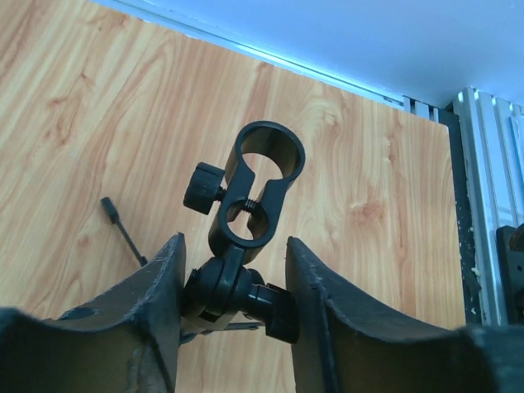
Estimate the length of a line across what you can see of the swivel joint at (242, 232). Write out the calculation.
True span ≈ 7.1 cm
Opposite edges: (240, 312), (246, 125)
Span in pixels = √((246 - 240)² + (312 - 125)²) = 187 px
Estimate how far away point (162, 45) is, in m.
0.394
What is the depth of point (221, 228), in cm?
12.3
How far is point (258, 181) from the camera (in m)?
0.356
